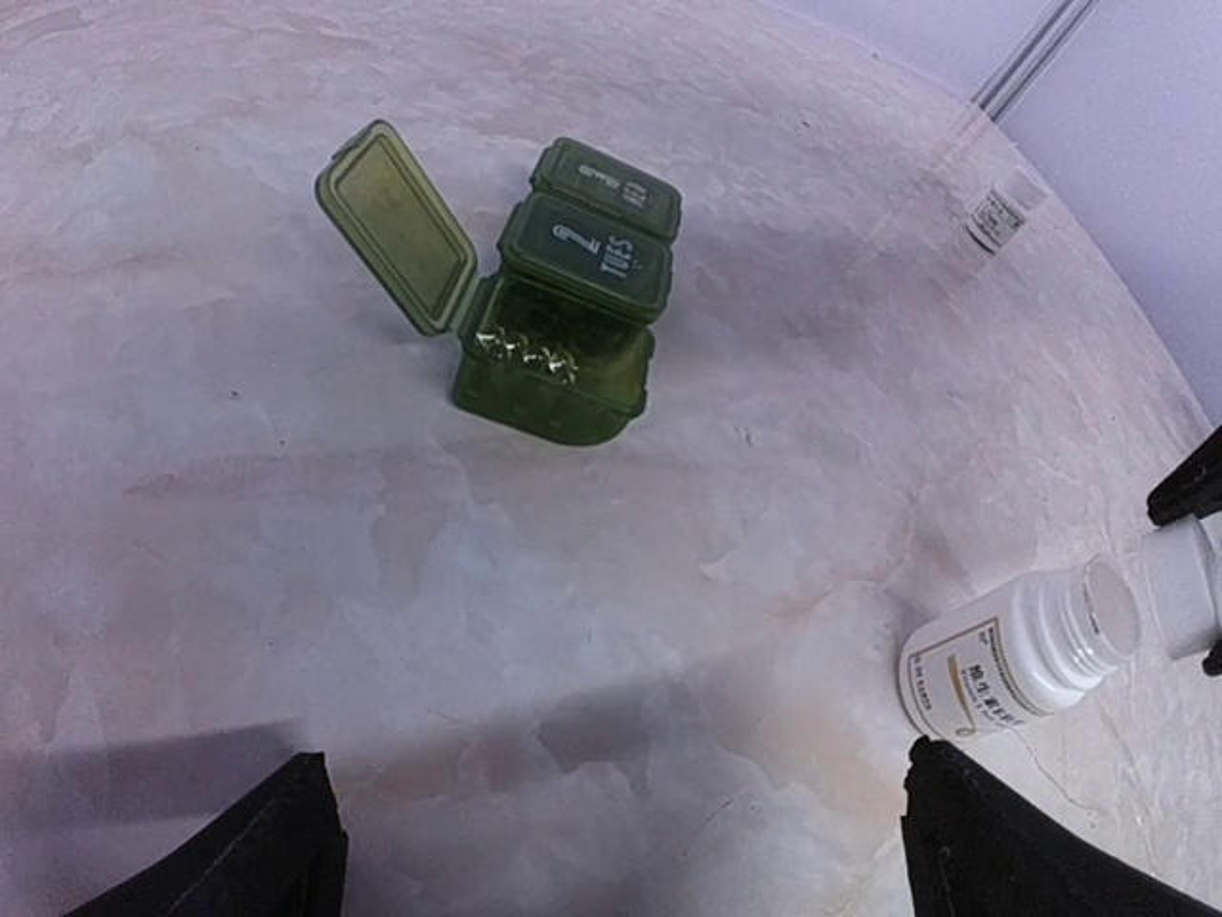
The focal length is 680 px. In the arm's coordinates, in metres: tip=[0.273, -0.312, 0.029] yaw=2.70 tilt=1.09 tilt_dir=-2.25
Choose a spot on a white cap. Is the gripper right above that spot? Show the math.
White cap: pixel (1177, 553)
Going straight down, the gripper lands at: (569, 803)
Offset right in the picture: about 0.090 m
Offset up in the picture: about 0.026 m
Picture right, in the arm's axes = (cos(yaw), sin(yaw)) = (cos(2.70), sin(2.70)) = (-0.904, 0.427)
Picture up, in the arm's axes = (-sin(yaw), cos(yaw)) = (-0.427, -0.904)
Move = offset right * picture right + offset up * picture up = 0.090 * (-0.904, 0.427) + 0.026 * (-0.427, -0.904) = (-0.092, 0.015) m
Target = tip + move = (0.273, -0.312) + (-0.092, 0.015) = (0.181, -0.297) m
Distance to move = sqrt((-0.092)^2 + 0.015^2) = 0.093 m
Lined up (within 0.02 m)? 0.093 >= 0.02, so no
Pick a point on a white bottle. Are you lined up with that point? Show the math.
White bottle: pixel (1020, 654)
Going straight down, the gripper lands at: (569, 803)
Offset right in the picture: about 0.085 m
Offset up in the picture: about 0.020 m
Picture right, in the arm's axes = (cos(yaw), sin(yaw)) = (cos(2.70), sin(2.70)) = (-0.904, 0.427)
Picture up, in the arm's axes = (-sin(yaw), cos(yaw)) = (-0.427, -0.904)
Move = offset right * picture right + offset up * picture up = 0.085 * (-0.904, 0.427) + 0.020 * (-0.427, -0.904) = (-0.085, 0.018) m
Target = tip + move = (0.273, -0.312) + (-0.085, 0.018) = (0.188, -0.294) m
Distance to move = sqrt((-0.085)^2 + 0.018^2) = 0.087 m
Lined up (within 0.02 m)? 0.087 >= 0.02, so no
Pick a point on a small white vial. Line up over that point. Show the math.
Small white vial: pixel (1012, 201)
Going straight down, the gripper lands at: (569, 803)
Offset right in the picture: about 0.239 m
Offset up in the picture: about 0.279 m
Picture right, in the arm's axes = (cos(yaw), sin(yaw)) = (cos(2.70), sin(2.70)) = (-0.904, 0.427)
Picture up, in the arm's axes = (-sin(yaw), cos(yaw)) = (-0.427, -0.904)
Move = offset right * picture right + offset up * picture up = 0.239 * (-0.904, 0.427) + 0.279 * (-0.427, -0.904) = (-0.335, -0.150) m
Target = tip + move = (0.273, -0.312) + (-0.335, -0.150) = (-0.062, -0.462) m
Distance to move = sqrt((-0.335)^2 + (-0.150)^2) = 0.367 m
Already lined up (within 0.02 m)? 0.367 >= 0.02, so no
